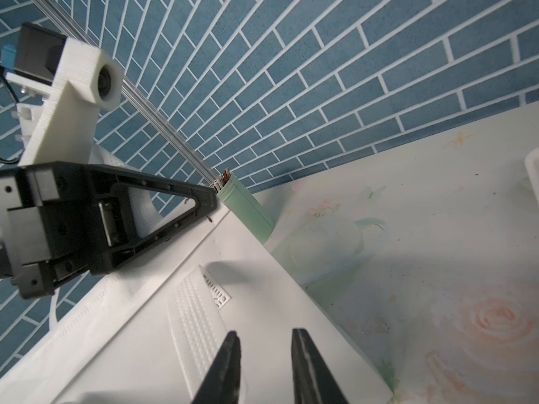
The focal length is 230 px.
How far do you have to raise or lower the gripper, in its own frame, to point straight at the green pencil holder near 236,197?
Move 112 mm down.
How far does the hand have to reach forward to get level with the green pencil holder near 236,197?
394 mm.
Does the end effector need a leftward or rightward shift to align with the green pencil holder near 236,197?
I'm going with left.
